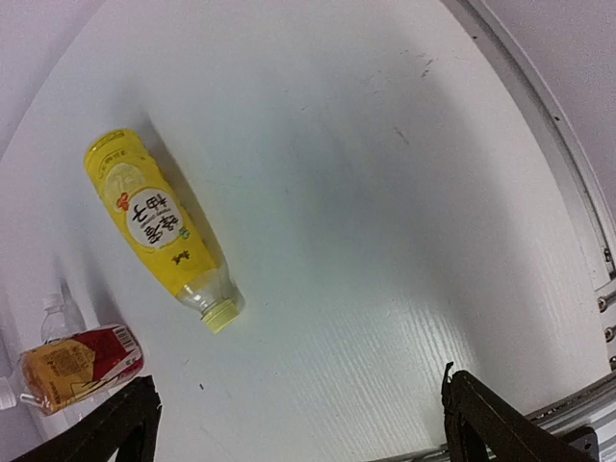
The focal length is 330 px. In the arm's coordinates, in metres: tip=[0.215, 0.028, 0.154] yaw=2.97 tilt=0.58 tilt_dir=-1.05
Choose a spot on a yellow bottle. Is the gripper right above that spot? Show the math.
Yellow bottle: at (144, 207)
Going straight down, the gripper lands at: (381, 294)
Error right in the picture ≈ -0.185 m
Error up in the picture ≈ 0.070 m
Picture right, in the arm's axes = (cos(yaw), sin(yaw)) = (cos(2.97), sin(2.97)) = (-0.985, 0.171)
Picture up, in the arm's axes = (-sin(yaw), cos(yaw)) = (-0.171, -0.985)
Move = error right × picture right + error up × picture up = -0.185 × (-0.985, 0.171) + 0.070 × (-0.171, -0.985) = (0.170, -0.101) m
Goal = tip + move = (0.215, 0.028) + (0.170, -0.101) = (0.385, -0.073) m
Distance to move = √(0.170² + (-0.101)²) = 0.198 m
Lined up (within 0.02 m)? 0.198 ≥ 0.02, so no
